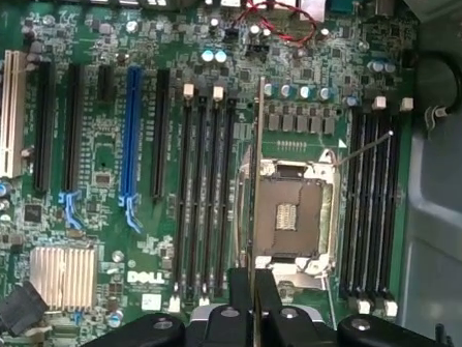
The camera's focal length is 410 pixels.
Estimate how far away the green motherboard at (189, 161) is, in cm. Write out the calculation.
Real span ~ 22.2 cm
Endpoints: (186, 317), (193, 9)
Span in pixels = sqrt((193 - 186)**2 + (317 - 9)**2) = 308 px
Distance from the camera = focal length * real span / span in pixels = 410 * 22.2 / 308 = 29.6 cm
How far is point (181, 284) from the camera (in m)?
0.294
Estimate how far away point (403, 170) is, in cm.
30.5
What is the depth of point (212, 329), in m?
0.099
